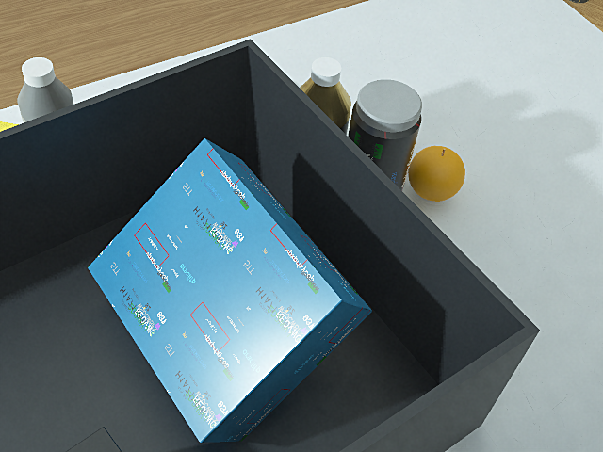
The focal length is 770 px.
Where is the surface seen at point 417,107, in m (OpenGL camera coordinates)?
(0.116, 0.117, -0.762)

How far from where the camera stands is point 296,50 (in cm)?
102.9

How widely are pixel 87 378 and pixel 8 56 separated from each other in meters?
1.684

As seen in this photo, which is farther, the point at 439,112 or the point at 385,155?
the point at 439,112

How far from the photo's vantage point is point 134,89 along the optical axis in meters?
0.711

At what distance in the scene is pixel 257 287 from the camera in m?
0.632

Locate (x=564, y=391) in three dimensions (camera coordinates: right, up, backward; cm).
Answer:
(25.3, -15.9, -73.9)

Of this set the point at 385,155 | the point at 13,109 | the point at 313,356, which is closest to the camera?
the point at 313,356

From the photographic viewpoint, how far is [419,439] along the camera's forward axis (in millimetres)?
590

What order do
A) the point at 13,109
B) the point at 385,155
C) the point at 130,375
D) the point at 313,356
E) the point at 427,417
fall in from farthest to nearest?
1. the point at 13,109
2. the point at 385,155
3. the point at 130,375
4. the point at 313,356
5. the point at 427,417

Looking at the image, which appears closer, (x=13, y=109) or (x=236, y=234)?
(x=236, y=234)

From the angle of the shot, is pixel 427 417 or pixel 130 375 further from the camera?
pixel 130 375

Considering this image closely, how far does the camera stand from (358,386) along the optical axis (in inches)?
28.42

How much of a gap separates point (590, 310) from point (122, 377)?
47.8 cm

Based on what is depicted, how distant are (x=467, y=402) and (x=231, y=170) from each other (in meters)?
0.277

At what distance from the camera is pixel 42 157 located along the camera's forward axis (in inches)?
27.61

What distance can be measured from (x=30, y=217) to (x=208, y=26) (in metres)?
1.662

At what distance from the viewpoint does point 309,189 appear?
0.782m

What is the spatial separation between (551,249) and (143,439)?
0.478 metres

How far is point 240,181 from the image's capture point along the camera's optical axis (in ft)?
2.180

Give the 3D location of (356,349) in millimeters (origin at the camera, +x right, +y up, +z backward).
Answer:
(54, -120, -746)

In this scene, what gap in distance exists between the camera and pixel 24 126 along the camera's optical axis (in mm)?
669

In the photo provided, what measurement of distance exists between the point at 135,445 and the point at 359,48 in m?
0.613
